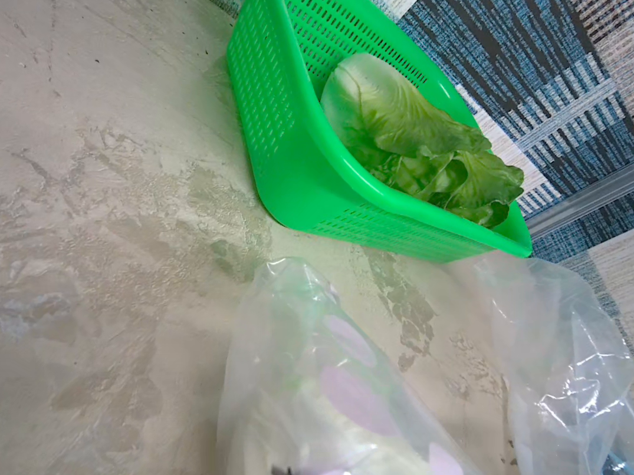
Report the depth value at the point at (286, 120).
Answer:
27 cm
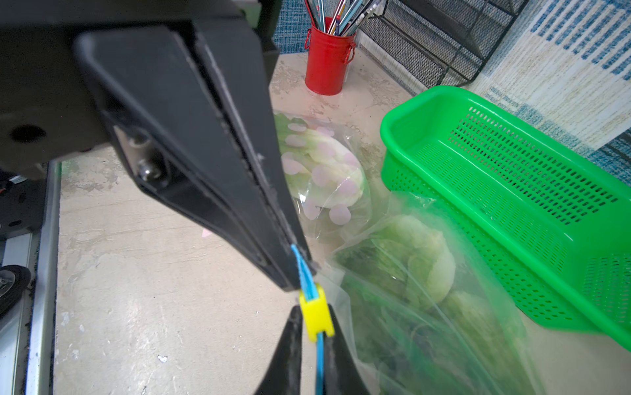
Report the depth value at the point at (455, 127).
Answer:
45 cm
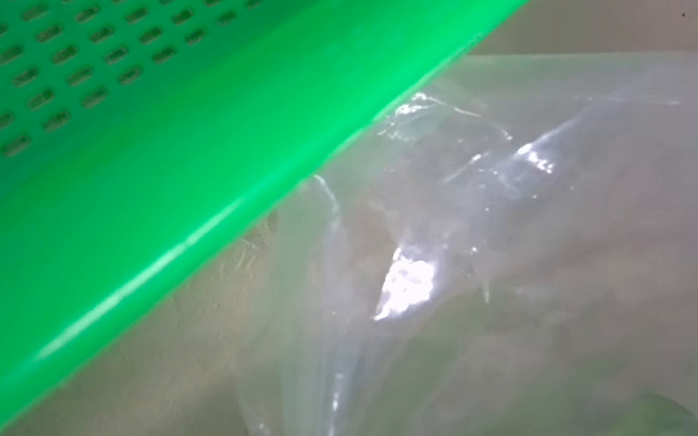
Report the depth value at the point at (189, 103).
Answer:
6 cm
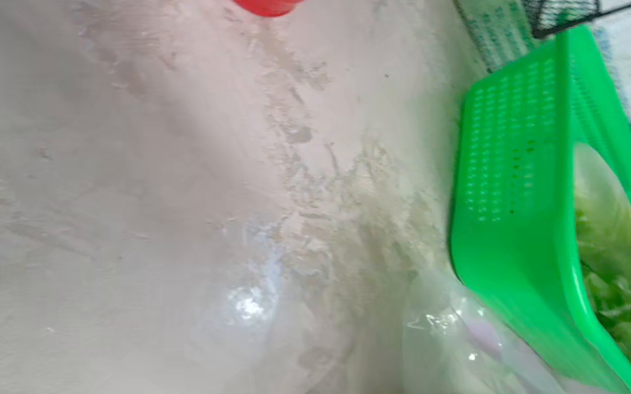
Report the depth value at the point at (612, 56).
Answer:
50 cm
